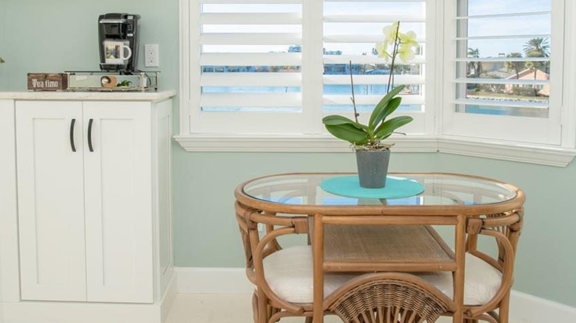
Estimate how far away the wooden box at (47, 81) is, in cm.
246.9
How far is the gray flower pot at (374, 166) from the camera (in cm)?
188.0
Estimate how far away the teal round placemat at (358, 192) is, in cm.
188.7
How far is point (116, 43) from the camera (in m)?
2.57
